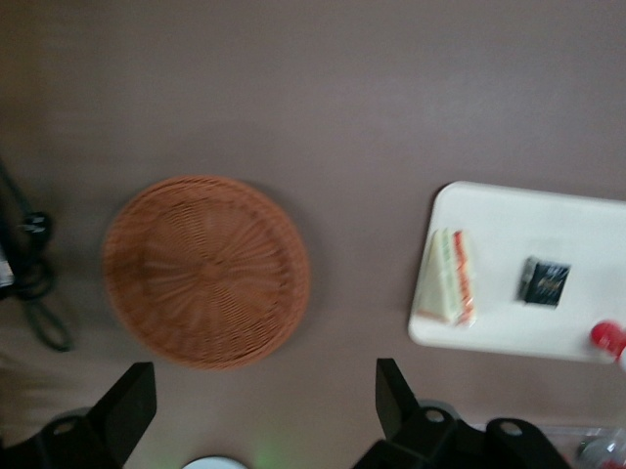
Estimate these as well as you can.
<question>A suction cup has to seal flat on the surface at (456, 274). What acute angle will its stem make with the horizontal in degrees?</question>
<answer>about 64°</answer>
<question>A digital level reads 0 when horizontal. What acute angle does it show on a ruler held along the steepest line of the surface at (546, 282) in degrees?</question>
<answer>about 2°</answer>
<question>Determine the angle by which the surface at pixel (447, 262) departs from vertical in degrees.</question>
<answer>about 85°</answer>
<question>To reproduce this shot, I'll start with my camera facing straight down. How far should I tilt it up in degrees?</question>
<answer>about 14°</answer>
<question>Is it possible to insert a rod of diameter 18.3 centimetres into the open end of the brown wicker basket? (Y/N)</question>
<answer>Y</answer>
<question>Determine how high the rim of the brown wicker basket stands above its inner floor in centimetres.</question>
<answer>about 4.4 centimetres</answer>
